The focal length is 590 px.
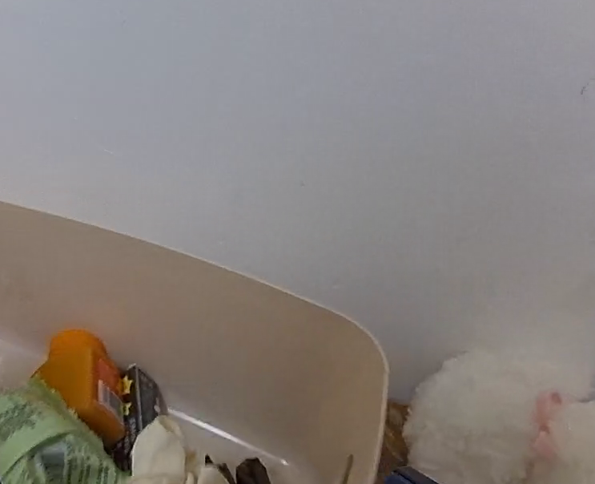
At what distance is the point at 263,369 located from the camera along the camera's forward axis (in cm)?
34.4

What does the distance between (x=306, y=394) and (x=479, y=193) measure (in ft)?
0.531

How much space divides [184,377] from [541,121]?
0.268m

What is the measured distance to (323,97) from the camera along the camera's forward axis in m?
0.358

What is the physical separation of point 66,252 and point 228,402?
0.137m

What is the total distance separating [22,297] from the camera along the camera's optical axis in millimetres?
371

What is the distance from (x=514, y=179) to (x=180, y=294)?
0.214m

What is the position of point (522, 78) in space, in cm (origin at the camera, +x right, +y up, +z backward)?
(13.2, 9.8, -32.6)

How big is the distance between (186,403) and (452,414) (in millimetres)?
167

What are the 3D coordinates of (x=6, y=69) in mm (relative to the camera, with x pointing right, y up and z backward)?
(-203, 132, -389)

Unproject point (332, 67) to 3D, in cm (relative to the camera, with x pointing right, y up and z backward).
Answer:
(2.3, 10.4, -34.9)

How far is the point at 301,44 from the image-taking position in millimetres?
346

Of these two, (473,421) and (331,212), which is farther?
(331,212)

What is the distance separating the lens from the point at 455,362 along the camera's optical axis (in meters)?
0.385

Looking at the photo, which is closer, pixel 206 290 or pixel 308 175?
pixel 206 290

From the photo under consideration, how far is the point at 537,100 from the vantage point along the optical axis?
32.9cm

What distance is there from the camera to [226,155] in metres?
0.389

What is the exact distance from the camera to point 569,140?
33.4 cm

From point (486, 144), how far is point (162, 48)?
0.675ft

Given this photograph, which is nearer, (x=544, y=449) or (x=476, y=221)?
(x=544, y=449)

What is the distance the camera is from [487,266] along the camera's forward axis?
0.382 meters
